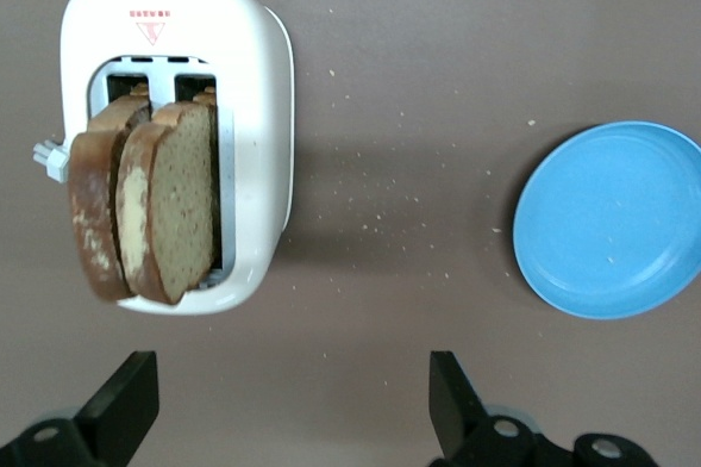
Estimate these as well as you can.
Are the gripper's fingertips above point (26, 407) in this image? yes
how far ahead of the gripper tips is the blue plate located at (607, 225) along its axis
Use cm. 29.3 cm
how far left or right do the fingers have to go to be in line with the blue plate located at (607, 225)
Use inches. 11.5 in right
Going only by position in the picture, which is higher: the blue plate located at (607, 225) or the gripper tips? the blue plate located at (607, 225)
